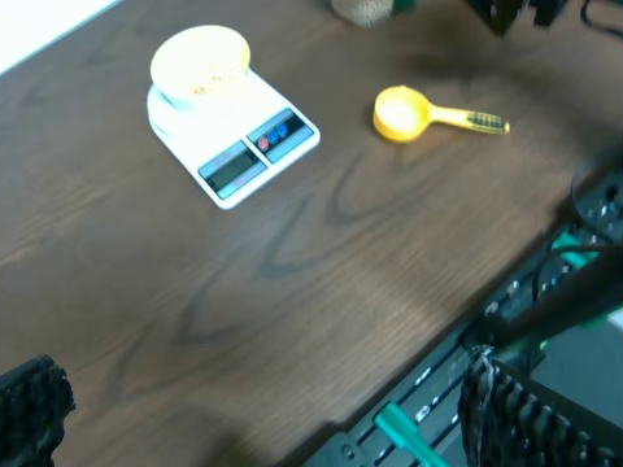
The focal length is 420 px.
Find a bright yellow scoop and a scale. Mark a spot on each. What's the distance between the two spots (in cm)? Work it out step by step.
Bright yellow scoop: pixel (406, 112), depth ~ 49.6 cm
Scale: pixel (239, 136), depth ~ 51.3 cm
Gap in the image plane ~ 20.0 cm
Depth gap = 51.3 - 49.6 = 1.7 cm
Total distance = sqrt(gap in the image plane**2 + depth gap**2) = sqrt(20.0**2 + 1.7**2) = 20.1 cm
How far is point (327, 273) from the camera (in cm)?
44.1
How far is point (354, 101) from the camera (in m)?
0.54
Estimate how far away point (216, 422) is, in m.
0.39
